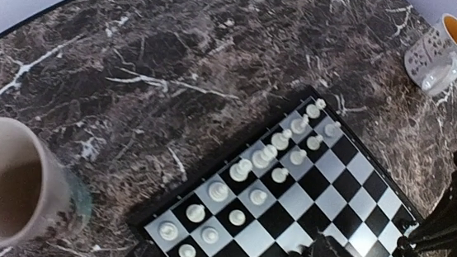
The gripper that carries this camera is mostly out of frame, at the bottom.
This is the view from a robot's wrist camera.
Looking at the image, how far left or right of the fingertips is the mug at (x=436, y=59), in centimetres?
32.5 centimetres to the right
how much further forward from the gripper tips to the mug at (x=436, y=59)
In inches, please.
11.9 inches
